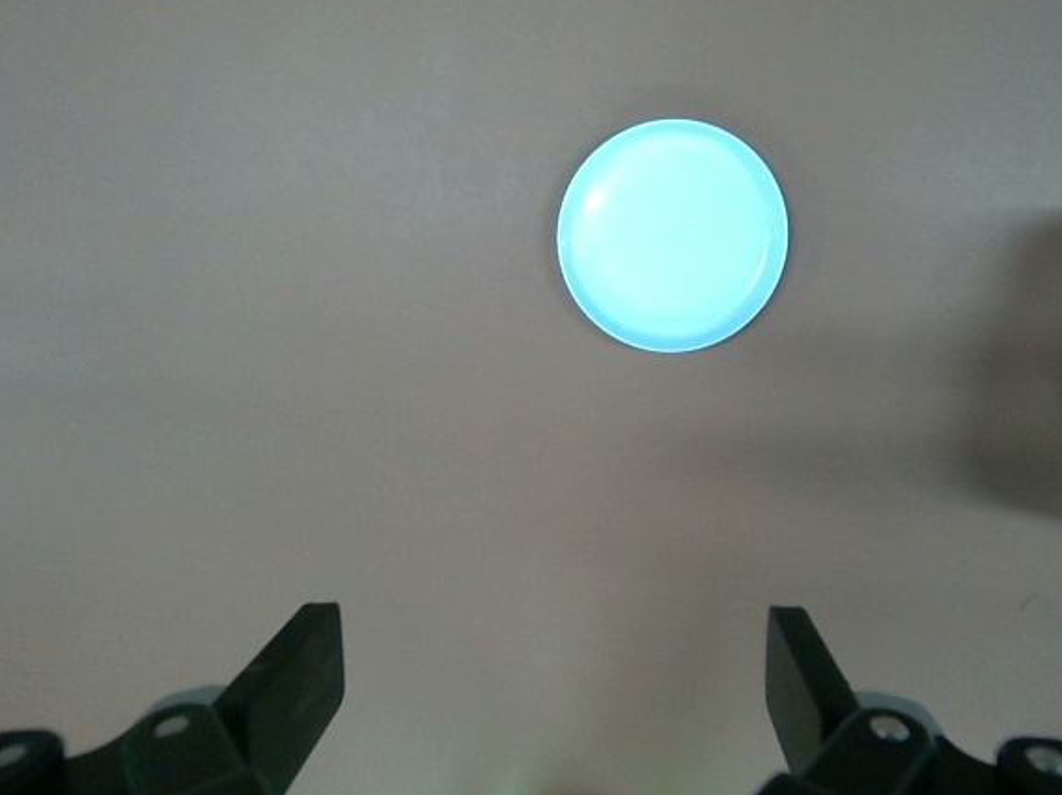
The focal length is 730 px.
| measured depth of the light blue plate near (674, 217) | 59.3 centimetres |
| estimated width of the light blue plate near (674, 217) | 18.5 centimetres |
